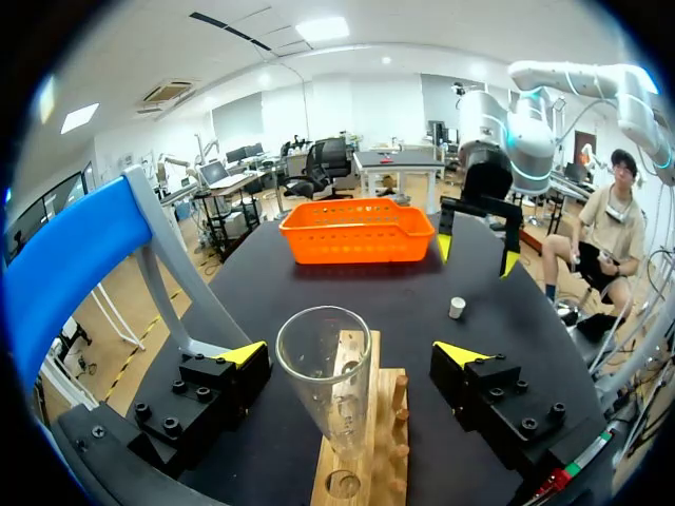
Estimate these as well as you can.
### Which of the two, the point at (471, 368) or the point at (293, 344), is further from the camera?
the point at (293, 344)

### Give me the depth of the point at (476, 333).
about 10.7 inches

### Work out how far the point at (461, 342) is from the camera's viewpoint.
about 10.4 inches

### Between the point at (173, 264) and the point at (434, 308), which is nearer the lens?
the point at (173, 264)

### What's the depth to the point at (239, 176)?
about 76.8 inches

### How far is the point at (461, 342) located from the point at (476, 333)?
about 1.2 inches

